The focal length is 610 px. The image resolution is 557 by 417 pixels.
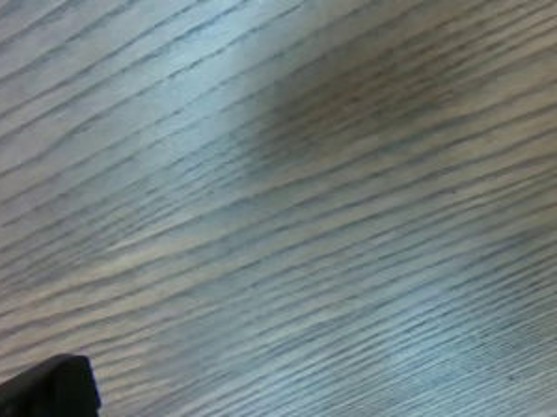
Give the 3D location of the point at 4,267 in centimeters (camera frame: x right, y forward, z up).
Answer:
(-11.1, 27.1, -2.3)

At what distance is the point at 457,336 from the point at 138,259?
14.5 cm

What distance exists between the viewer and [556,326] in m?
0.269

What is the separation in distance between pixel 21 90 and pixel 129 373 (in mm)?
130

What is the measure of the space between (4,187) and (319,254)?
0.129 metres

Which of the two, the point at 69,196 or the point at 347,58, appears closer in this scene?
the point at 347,58

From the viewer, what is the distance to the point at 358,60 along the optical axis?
233 millimetres

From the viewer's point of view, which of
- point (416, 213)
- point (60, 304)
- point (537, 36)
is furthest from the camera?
point (60, 304)

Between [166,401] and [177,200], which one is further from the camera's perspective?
[166,401]

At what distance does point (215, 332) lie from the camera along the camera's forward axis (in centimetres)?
27.8

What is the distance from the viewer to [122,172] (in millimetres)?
254

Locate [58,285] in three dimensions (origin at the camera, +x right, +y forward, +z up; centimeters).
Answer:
(-9.0, 27.3, -3.2)

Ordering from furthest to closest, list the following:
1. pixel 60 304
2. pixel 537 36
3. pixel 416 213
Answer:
1. pixel 60 304
2. pixel 416 213
3. pixel 537 36

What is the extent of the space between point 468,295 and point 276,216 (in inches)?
3.67

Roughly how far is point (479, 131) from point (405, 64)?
0.139 feet

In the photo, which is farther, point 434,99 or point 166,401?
point 166,401

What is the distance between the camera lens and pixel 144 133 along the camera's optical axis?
248 millimetres

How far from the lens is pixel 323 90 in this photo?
0.238 meters

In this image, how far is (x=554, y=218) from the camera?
0.251 m

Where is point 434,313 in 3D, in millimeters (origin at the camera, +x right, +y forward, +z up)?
(71, 269, -48)

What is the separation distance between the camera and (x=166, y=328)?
0.913 ft

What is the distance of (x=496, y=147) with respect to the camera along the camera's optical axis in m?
0.242

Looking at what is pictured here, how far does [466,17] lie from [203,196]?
0.128 metres
